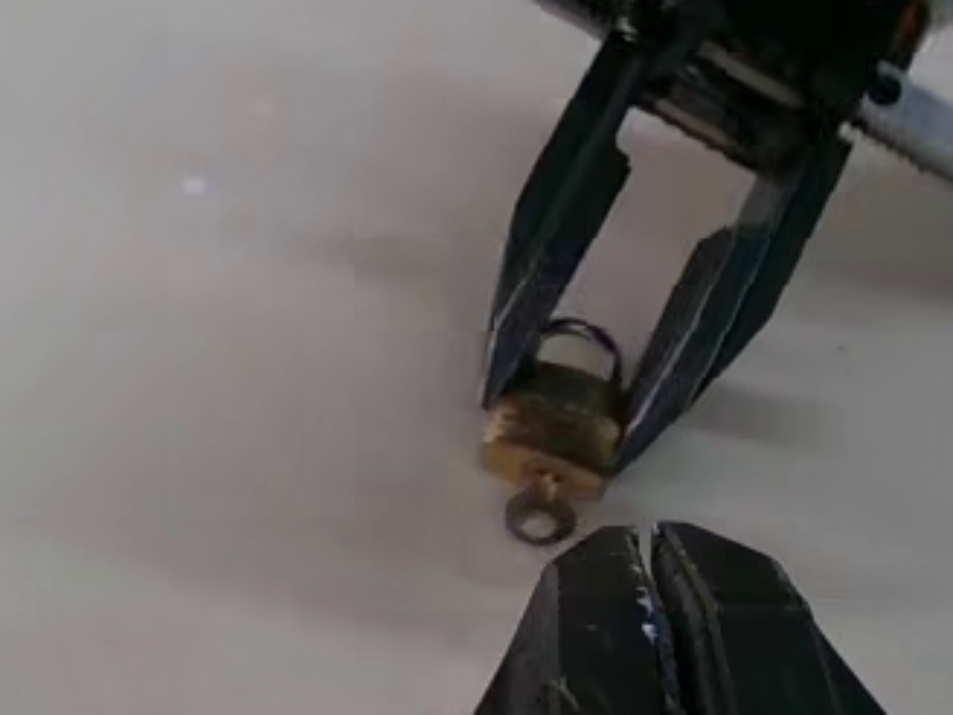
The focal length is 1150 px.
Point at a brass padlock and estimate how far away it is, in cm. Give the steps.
Pixel: (556, 425)
Opposite edges: (486, 433), (620, 433)
Size in pixels = 620 − 486 = 134 px
Physical size ≈ 2.3 cm
Depth = focal length × physical size / size in pixels = 1150 × 2.3 / 134 = 19.7 cm
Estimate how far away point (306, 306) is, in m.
0.221
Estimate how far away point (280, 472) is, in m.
0.193
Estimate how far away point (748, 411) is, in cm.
21.2
